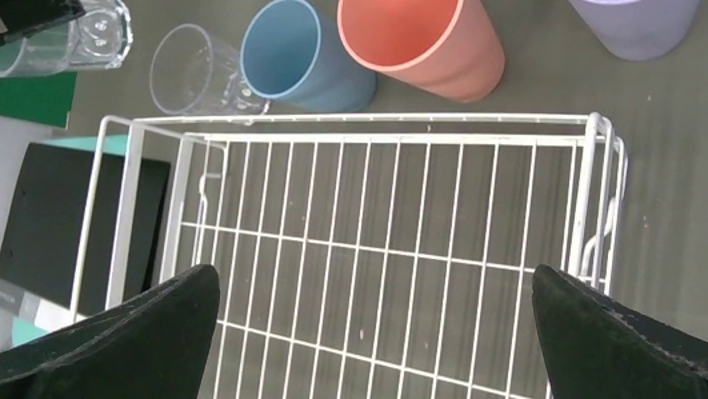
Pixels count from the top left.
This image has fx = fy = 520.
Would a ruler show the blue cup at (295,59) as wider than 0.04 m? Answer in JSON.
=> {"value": true}
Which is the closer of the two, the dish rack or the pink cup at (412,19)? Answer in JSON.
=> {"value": "pink cup"}
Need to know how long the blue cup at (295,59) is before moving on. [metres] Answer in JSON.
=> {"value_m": 0.111}
